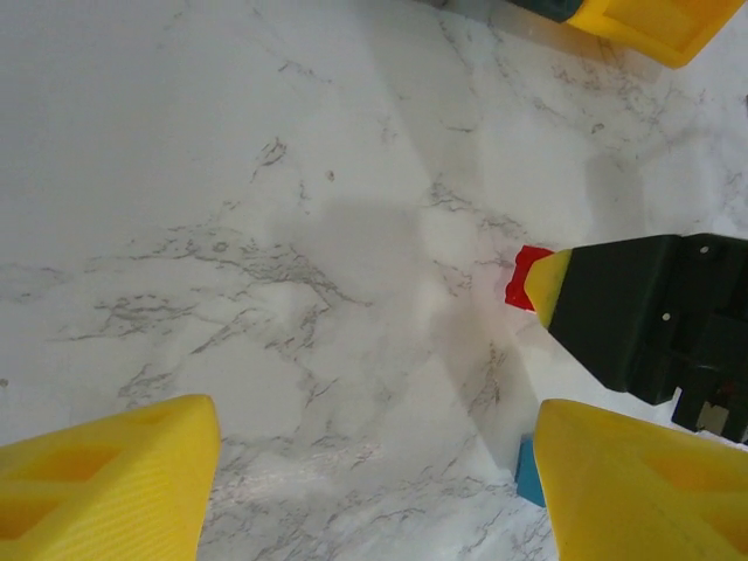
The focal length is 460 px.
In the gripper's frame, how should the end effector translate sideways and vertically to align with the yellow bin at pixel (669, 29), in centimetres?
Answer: right by 17.3 / up by 6.9
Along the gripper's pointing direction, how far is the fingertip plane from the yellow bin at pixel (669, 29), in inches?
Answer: 9.7
